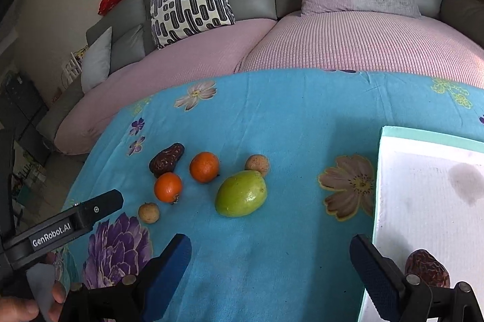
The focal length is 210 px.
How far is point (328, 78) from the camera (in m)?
0.28
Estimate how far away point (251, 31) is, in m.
0.59
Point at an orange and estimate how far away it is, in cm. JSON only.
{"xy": [204, 165], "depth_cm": 21.8}
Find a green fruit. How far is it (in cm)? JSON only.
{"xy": [242, 192], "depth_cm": 18.0}
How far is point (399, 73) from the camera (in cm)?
25.7
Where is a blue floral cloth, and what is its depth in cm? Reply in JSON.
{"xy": [263, 307], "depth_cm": 14.4}
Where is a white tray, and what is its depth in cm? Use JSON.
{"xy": [422, 189], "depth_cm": 15.7}
